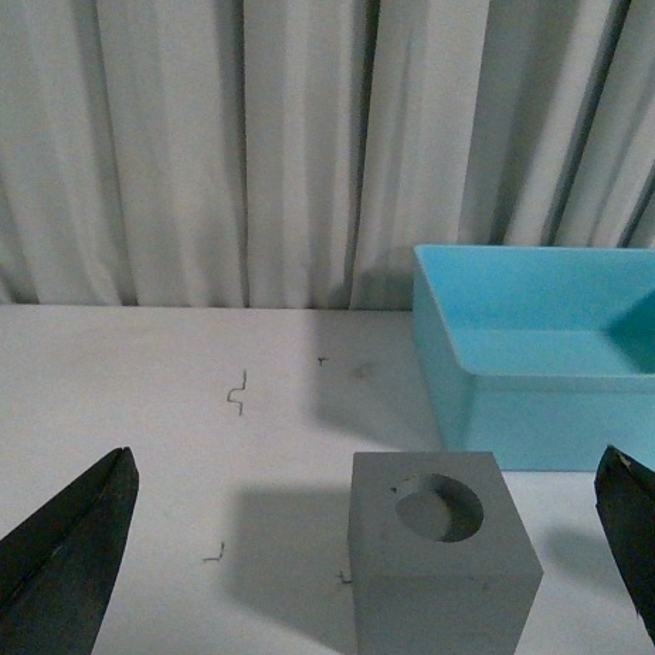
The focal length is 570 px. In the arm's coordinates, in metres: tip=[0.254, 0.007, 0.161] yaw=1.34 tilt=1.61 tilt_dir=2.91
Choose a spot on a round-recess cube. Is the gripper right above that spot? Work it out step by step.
Round-recess cube: at (438, 555)
Spot straight below the gripper: below the image
Offset right in the image ≈ 0.068 m
Offset up in the image ≈ 0.125 m
Image right, in the arm's axes = (cos(yaw), sin(yaw)) = (cos(1.34), sin(1.34)) = (0.229, 0.973)
Image up, in the arm's axes = (-sin(yaw), cos(yaw)) = (-0.973, 0.229)
Move = offset right × image right + offset up × image up = 0.068 × (0.229, 0.973) + 0.125 × (-0.973, 0.229) = (-0.106, 0.095) m
Goal = tip + move = (0.254, 0.007) + (-0.106, 0.095) = (0.148, 0.102) m
Length of the move = √((-0.106)² + 0.095²) = 0.142 m
Lined up (within 0.02 m)? 0.142 ≥ 0.02, so no
